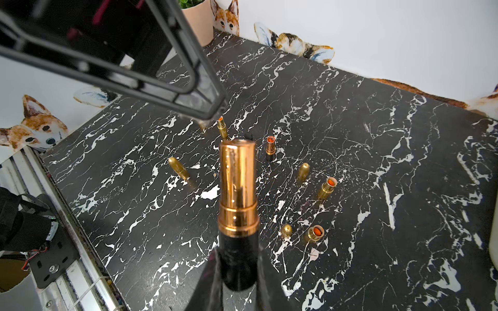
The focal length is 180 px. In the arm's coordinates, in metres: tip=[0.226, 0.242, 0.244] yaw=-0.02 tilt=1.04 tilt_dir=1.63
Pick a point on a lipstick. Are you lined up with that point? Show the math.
Lipstick: at (239, 189)
Spot straight below the gripper: (242, 256)
Offset right in the image ≈ 0.004 m
Offset up in the image ≈ 0.019 m
Image right, in the arm's axes = (cos(yaw), sin(yaw)) = (cos(-0.02), sin(-0.02)) = (1.000, -0.020)
Image up, in the arm's axes = (-sin(yaw), cos(yaw)) = (0.020, 1.000)
Move = offset right * image right + offset up * image up = 0.004 * (1.000, -0.020) + 0.019 * (0.020, 1.000) = (0.004, 0.019) m
Target = tip + move = (0.226, 0.242) + (0.004, 0.019) = (0.230, 0.261) m
Distance to move = sqrt(0.004^2 + 0.019^2) = 0.019 m
Lined up (within 0.02 m)? 0.019 < 0.02, so yes
